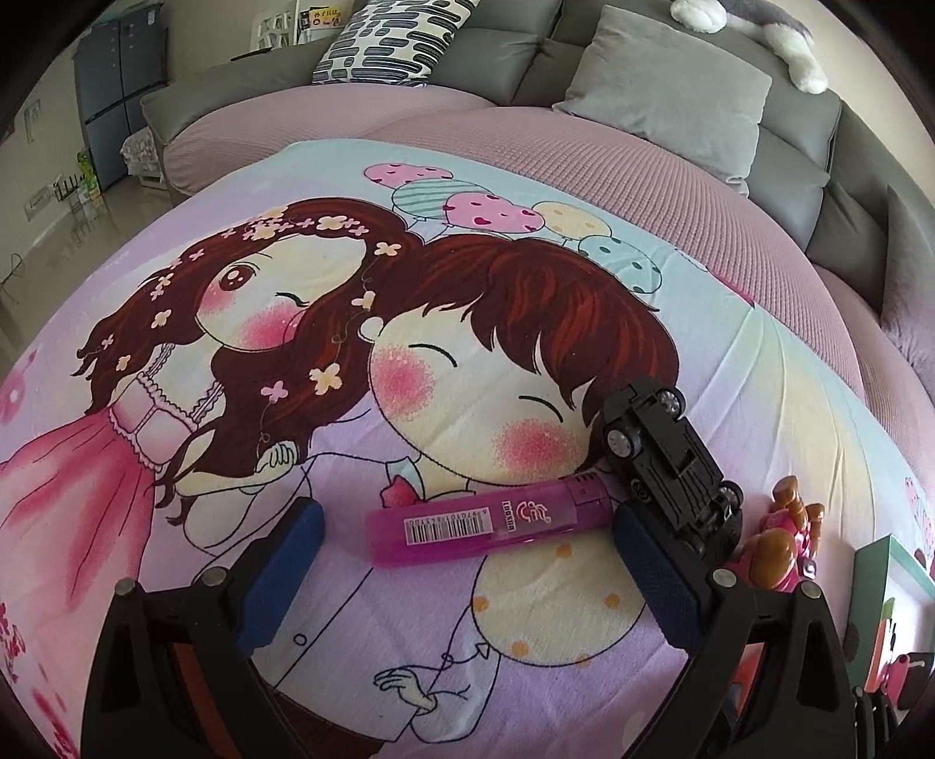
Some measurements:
1. Please work out how wide the magenta lighter is.
1.8 centimetres.
2. what depth is the magenta lighter at
[A] 10.3 centimetres
[B] 15.9 centimetres
[C] 24.5 centimetres
[A]
